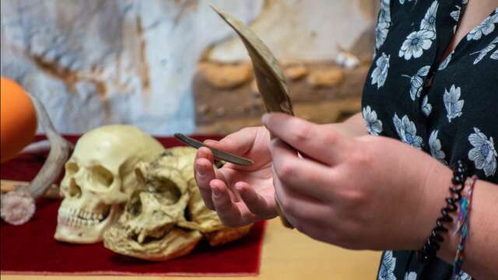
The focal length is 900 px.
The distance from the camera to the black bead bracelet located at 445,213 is 54.0 cm.
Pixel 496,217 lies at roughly 54.5 cm from the camera.
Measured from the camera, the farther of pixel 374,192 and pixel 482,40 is pixel 482,40.
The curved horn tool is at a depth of 55.2 cm.
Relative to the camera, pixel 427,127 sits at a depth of 66.0 cm.
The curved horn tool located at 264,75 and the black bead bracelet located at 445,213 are 13.8 cm apart.
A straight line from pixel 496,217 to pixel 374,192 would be 8.1 cm long.
